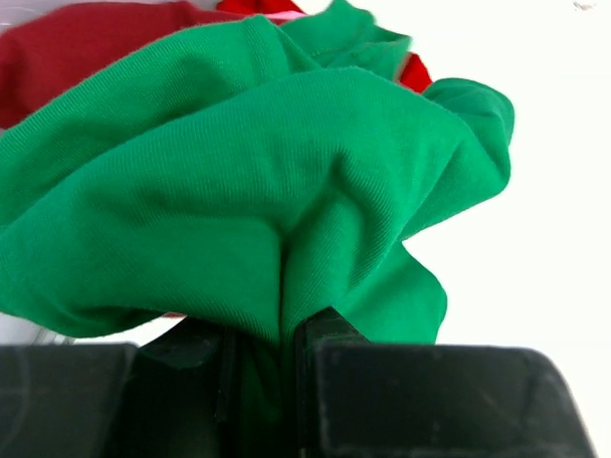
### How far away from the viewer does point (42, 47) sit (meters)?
0.182 meters

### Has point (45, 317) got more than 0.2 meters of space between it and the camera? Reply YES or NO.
NO

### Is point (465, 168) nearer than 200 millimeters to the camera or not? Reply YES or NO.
YES

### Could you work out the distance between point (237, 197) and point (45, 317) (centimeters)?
5.1 centimeters

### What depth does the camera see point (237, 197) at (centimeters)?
8.9 centimeters

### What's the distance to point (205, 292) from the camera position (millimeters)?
84 millimeters

